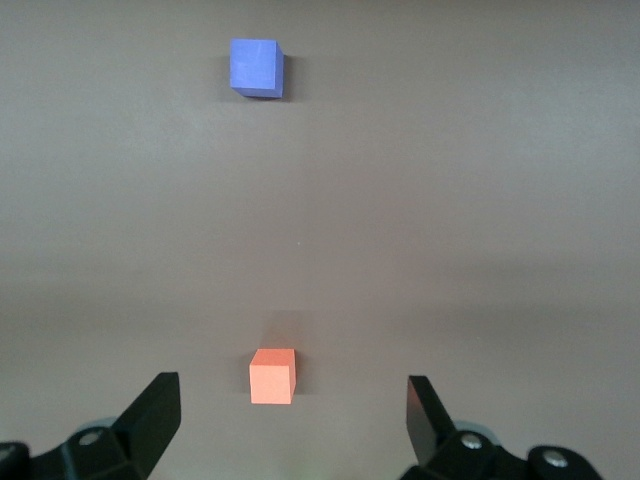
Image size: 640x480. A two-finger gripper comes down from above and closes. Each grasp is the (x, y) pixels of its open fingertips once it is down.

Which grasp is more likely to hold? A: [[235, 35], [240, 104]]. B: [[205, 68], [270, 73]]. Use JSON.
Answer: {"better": "A", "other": "finger_hits_object"}

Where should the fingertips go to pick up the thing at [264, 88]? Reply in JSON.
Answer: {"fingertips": [[226, 66], [291, 70]]}

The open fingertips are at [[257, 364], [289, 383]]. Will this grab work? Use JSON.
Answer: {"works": false, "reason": "too_narrow"}

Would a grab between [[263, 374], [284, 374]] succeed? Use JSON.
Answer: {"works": false, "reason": "too_narrow"}

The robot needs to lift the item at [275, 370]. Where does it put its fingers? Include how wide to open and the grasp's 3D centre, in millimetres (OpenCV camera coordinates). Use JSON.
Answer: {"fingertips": [[248, 374], [300, 374]], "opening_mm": 84, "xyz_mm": [-77, 211, 611]}

